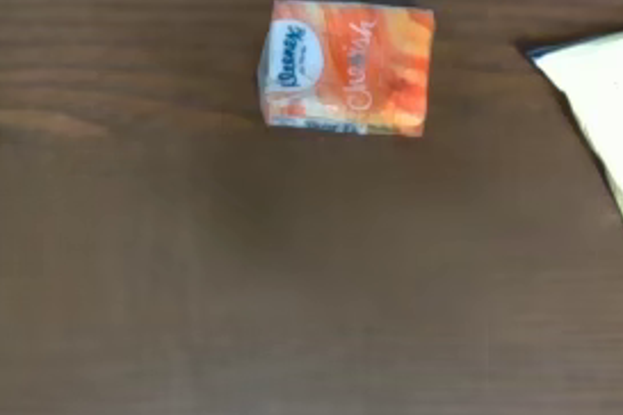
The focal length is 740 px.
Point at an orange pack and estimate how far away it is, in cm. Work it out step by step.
Location: (348, 49)
Opposite edges: (261, 61), (427, 74)
Size in the image = √((427 − 261)² + (74 − 61)²) = 167 px
True size ≈ 7.3 cm
Depth = focal length × true size / size in the image = 740 × 7.3 / 167 = 32.3 cm
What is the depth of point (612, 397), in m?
0.332
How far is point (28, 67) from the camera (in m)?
0.363
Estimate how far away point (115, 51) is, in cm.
36.2
